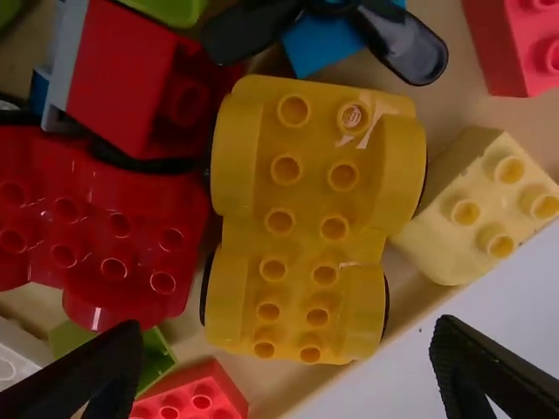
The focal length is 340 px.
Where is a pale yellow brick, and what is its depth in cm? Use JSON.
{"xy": [489, 205], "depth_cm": 10.1}
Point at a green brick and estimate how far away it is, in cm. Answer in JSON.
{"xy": [155, 359], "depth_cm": 13.8}
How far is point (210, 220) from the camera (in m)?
0.125
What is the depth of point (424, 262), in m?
0.115
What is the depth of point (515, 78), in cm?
9.3
